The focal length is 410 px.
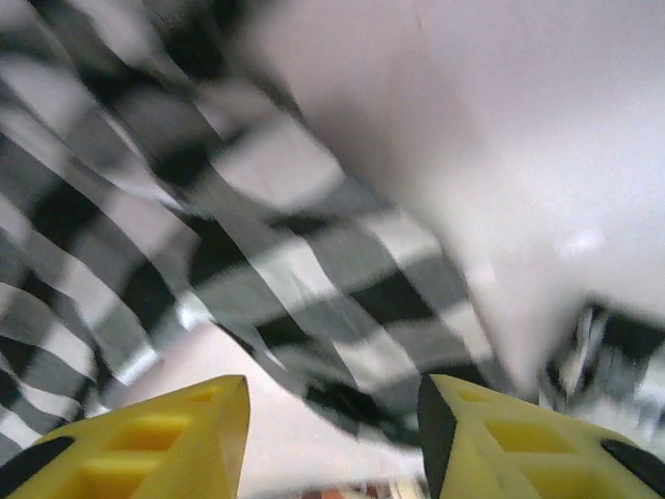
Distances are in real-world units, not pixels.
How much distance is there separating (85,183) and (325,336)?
184 mm

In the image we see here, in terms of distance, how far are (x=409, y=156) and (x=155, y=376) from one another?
26.2 centimetres

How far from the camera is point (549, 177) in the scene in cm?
20.4

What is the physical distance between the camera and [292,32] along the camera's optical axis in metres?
0.201

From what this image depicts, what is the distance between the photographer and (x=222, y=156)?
0.201 metres

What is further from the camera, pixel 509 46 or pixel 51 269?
pixel 51 269

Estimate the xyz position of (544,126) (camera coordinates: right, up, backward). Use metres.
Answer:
(0.103, 0.059, -0.195)

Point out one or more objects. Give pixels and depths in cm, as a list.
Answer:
- sleeve (312, 269): 24.7 cm

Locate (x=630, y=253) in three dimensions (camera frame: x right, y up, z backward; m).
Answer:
(0.156, -0.002, -0.210)

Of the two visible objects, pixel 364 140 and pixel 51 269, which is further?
pixel 51 269

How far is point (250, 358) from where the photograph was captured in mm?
296

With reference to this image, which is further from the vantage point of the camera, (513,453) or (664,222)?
(664,222)

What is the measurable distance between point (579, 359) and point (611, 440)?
195 mm

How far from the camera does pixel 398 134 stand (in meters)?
0.211

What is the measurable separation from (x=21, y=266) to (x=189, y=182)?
0.196 metres

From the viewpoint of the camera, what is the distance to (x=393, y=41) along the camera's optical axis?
194 mm

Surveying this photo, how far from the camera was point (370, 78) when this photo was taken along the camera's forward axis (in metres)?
0.203

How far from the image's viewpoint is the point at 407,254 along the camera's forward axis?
0.231m
